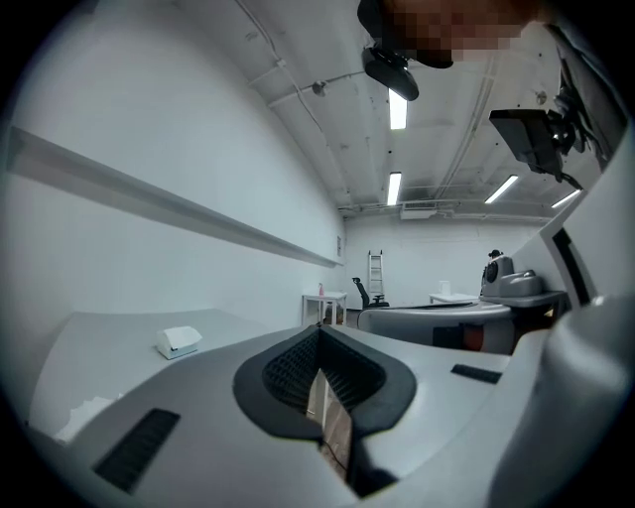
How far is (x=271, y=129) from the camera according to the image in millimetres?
1504

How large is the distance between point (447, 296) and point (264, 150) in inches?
129.57

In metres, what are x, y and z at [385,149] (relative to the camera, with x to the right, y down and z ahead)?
(1.223, -1.923, 2.260)

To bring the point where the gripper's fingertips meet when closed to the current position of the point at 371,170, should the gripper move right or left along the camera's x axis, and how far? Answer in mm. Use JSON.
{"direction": "right", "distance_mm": 1106}

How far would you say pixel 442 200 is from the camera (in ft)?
9.734

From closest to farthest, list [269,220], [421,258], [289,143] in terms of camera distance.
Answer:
[269,220] < [289,143] < [421,258]

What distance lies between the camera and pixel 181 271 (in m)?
0.854

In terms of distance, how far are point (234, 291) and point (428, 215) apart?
4613 millimetres

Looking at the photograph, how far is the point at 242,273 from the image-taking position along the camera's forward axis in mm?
1387

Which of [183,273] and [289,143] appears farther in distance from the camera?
[289,143]

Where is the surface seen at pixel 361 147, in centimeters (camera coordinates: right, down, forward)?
(77.2, -191.6, 227.5)

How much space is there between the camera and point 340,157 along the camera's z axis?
2517 millimetres

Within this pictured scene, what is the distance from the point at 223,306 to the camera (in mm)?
1170

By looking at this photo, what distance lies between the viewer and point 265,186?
1.480 m

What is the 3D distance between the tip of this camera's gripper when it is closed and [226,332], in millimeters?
860

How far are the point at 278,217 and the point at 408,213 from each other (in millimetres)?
3508

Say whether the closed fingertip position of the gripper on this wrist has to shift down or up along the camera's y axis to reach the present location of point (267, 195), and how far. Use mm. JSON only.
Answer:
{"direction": "up", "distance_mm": 691}

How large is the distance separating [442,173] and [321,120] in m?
2.845

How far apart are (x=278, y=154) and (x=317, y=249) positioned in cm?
162.5

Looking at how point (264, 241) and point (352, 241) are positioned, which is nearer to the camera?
point (264, 241)

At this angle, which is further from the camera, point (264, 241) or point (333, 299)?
point (333, 299)

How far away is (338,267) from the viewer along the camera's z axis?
4182 millimetres

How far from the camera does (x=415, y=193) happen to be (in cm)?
342.9

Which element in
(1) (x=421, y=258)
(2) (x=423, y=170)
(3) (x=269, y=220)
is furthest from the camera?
(1) (x=421, y=258)

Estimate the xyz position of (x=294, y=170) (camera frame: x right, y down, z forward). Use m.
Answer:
(-0.353, -1.240, 2.006)

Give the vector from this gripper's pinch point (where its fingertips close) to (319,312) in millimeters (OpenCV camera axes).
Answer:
(25, 1102, 2776)

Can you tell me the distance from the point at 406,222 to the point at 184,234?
187.78 inches
